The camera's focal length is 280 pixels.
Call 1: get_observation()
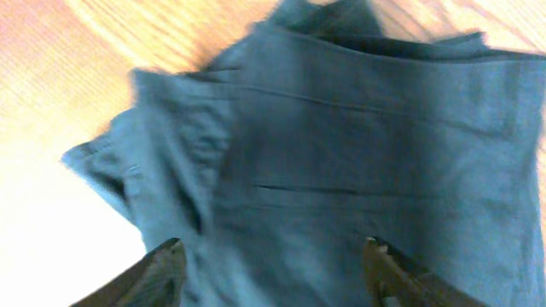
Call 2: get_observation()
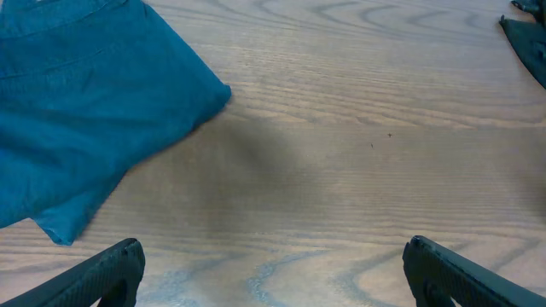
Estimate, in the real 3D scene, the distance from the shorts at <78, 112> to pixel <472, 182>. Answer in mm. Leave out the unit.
529
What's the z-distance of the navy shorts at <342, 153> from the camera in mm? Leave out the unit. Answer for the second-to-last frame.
223
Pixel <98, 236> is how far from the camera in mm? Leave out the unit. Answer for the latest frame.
308
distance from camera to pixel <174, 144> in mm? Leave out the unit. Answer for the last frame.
368
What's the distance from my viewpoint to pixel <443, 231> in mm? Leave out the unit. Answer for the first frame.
227
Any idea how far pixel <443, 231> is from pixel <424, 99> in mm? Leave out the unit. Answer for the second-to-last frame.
111
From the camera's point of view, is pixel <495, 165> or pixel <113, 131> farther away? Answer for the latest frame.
pixel <495, 165>
